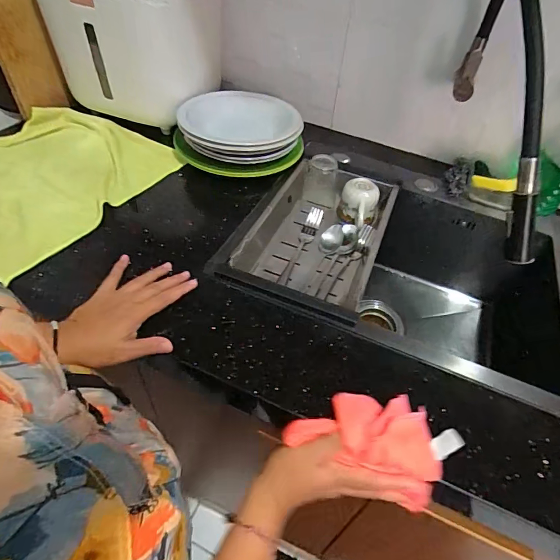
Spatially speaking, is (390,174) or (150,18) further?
(390,174)

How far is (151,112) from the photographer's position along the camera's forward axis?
70.8cm

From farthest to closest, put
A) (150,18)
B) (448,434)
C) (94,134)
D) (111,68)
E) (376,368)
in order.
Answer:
(94,134)
(111,68)
(150,18)
(376,368)
(448,434)

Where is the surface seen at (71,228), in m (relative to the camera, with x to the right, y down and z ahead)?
(-0.294, -0.078, 0.567)

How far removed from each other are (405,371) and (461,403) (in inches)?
2.77

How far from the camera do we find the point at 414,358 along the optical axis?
1.566 feet

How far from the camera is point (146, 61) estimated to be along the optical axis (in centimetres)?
63.9

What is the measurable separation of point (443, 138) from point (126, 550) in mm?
786

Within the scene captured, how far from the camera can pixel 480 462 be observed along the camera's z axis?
1.323 ft

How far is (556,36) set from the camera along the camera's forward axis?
525 millimetres

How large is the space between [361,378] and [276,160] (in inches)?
15.56

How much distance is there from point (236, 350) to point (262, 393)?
0.059 meters

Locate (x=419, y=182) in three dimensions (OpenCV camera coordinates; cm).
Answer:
(27.1, -19.1, 70.4)

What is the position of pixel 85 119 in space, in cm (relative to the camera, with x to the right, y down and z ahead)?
(-37.2, -31.4, 74.3)

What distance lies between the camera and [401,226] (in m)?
0.743

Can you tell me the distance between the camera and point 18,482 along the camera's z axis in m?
0.200

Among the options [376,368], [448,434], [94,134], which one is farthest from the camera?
[94,134]

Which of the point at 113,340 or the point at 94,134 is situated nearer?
the point at 113,340

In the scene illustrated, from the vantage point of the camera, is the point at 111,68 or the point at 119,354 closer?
the point at 119,354

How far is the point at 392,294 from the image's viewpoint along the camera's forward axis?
0.845 meters

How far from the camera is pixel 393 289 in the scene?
840 mm

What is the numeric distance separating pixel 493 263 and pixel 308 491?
1.823 feet

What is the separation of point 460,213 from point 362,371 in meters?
0.398
